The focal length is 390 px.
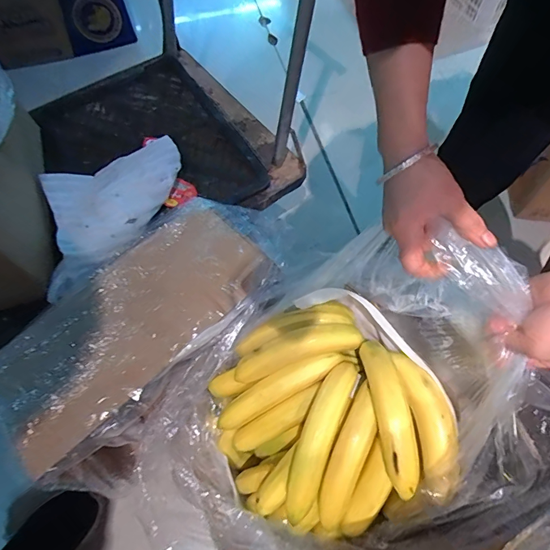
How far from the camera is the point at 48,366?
0.550 meters

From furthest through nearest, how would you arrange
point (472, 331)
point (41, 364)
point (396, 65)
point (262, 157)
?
point (262, 157) > point (41, 364) > point (472, 331) > point (396, 65)

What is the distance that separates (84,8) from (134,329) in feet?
4.229

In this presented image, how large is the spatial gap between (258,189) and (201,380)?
42.2 centimetres

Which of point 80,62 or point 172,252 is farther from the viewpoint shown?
point 80,62

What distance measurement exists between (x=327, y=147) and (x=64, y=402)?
0.983 meters

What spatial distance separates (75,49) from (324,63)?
0.862 m

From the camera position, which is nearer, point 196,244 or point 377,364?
point 377,364

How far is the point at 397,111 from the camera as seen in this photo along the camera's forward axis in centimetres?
35.6

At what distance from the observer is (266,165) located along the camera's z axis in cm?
87.3

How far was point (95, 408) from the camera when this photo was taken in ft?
1.744

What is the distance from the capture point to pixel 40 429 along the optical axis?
51.8cm

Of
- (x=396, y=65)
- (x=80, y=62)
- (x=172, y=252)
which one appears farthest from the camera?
(x=80, y=62)

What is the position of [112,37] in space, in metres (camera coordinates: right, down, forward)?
(-0.588, -0.861, 1.431)

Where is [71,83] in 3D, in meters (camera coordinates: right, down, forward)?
(-0.698, -0.658, 1.355)

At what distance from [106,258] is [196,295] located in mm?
227

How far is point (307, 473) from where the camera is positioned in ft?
1.480

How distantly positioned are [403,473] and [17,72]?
140.7cm

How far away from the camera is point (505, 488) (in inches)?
16.21

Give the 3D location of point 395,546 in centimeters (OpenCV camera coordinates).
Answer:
(13.7, 30.9, 45.0)

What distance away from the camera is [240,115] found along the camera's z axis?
95.6 centimetres

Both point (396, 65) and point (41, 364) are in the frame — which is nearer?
point (396, 65)

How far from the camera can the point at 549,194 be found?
961mm
